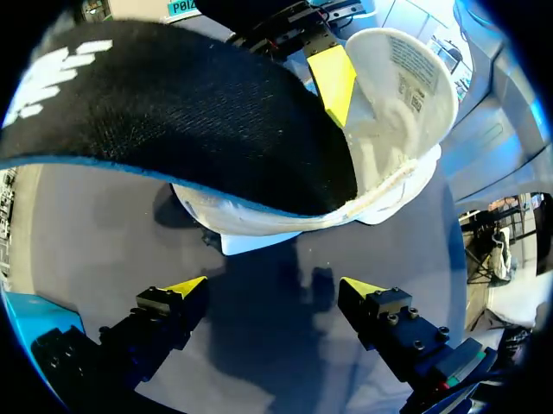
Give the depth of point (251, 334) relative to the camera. The range from the camera to point (251, 334) is 14.3 cm.
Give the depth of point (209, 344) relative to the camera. The range from the camera to point (209, 344) is 13.6 cm.
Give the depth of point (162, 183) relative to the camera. The range from the camera to point (162, 183) is 17.6 cm.
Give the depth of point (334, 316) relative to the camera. The range from the camera to point (334, 316) is 15.3 cm.
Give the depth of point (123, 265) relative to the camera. The range from the camera to point (123, 265) is 14.7 cm.
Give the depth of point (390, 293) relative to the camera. The range from the camera to point (390, 293) is 6.6 cm.
